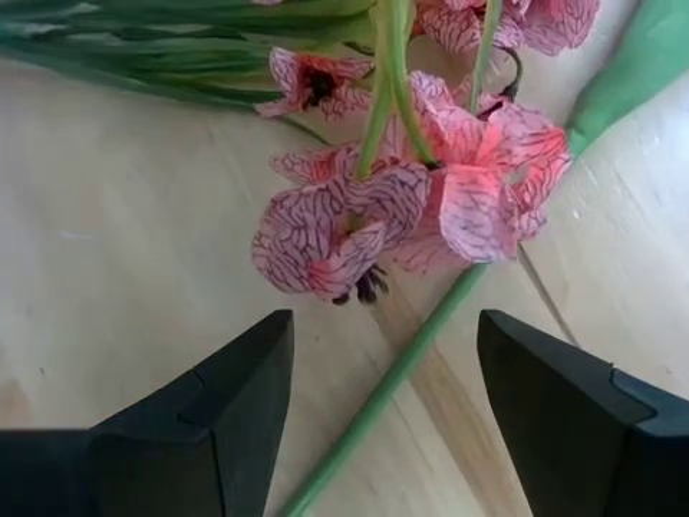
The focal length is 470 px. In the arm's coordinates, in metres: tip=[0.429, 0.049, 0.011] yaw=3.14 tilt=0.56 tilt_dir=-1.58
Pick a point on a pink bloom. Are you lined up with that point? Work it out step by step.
Pink bloom: at (338, 220)
Spot straight below the gripper: (392, 335)
Gap right in the picture ≈ -0.014 m
Gap up in the picture ≈ 0.017 m
Picture right, in the arm's axes = (cos(yaw), sin(yaw)) = (cos(3.14), sin(3.14)) = (-1.000, 0.002)
Picture up, in the arm's axes = (-sin(yaw), cos(yaw)) = (-0.002, -1.000)
Move = gap right * picture right + gap up * picture up = -0.014 * (-1.000, 0.002) + 0.017 * (-0.002, -1.000) = (0.014, -0.017) m
Goal = tip + move = (0.429, 0.049) + (0.014, -0.017) = (0.443, 0.032) m
Distance to move = sqrt(0.014^2 + (-0.017)^2) = 0.022 m
Lined up (within 0.02 m)? 0.022 >= 0.02, so no
